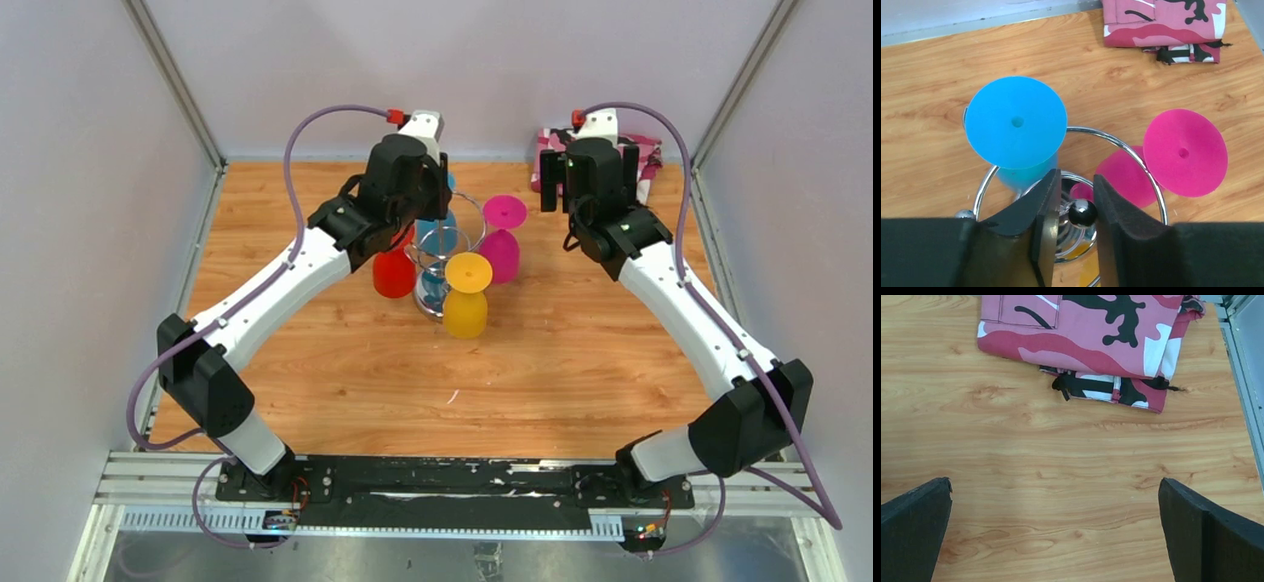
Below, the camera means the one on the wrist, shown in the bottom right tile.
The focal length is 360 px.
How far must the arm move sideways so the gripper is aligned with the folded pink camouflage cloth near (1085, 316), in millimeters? right 26 millimeters
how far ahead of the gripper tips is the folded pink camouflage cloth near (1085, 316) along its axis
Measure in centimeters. 31.3 centimeters
